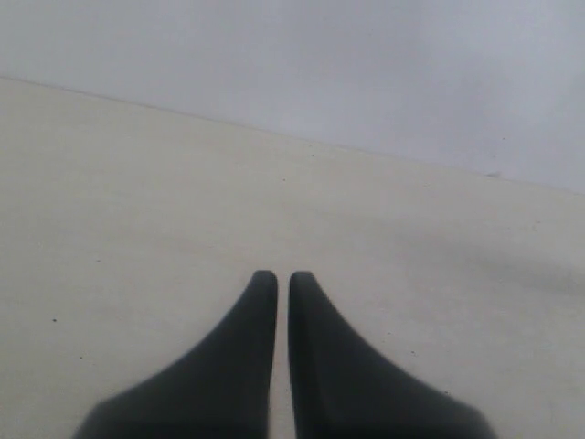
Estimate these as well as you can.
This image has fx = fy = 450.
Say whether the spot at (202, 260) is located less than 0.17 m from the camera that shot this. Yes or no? No
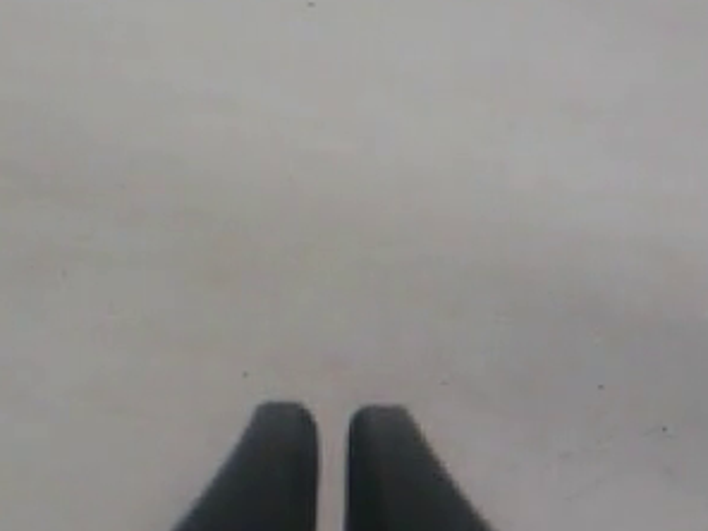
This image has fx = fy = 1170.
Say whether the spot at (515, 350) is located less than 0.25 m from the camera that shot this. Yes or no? No
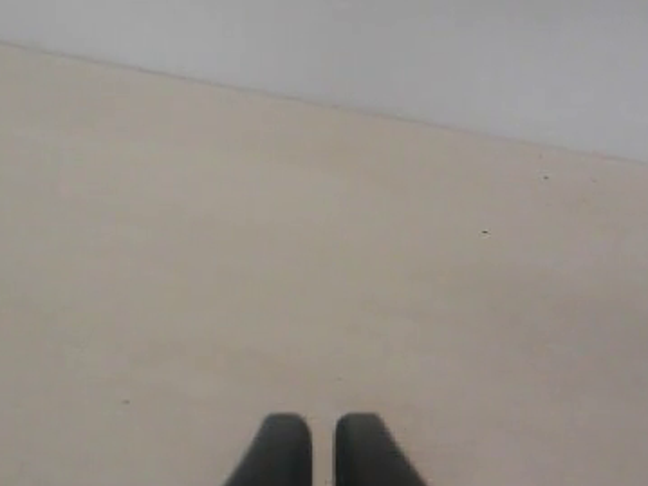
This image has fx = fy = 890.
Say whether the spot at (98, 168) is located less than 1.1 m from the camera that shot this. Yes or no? Yes
